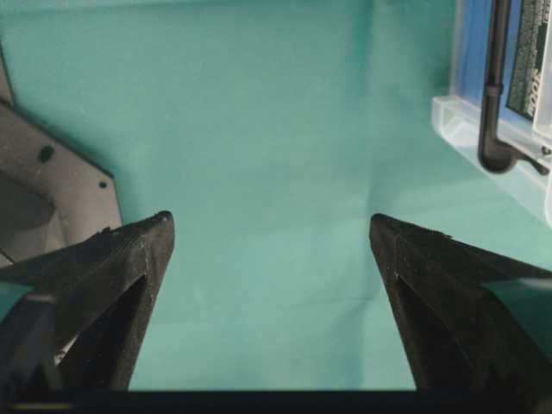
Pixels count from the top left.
**Depth difference? the surface at x=379, y=168 vs. the surface at x=41, y=73.
A: 134mm
B: 63mm**
B

**Is distance camera to the surface at x=255, y=64 smaller than 620mm?
A: Yes
B: No**
A

**How long would a straight line from the surface at x=290, y=76 to the surface at x=379, y=168 be?
A: 71mm
B: 144mm
C: 101mm
D: 205mm**
C

**The surface at x=438, y=109 vs the surface at x=489, y=72: is the first one nearer the camera?
A: Yes
B: No**
B

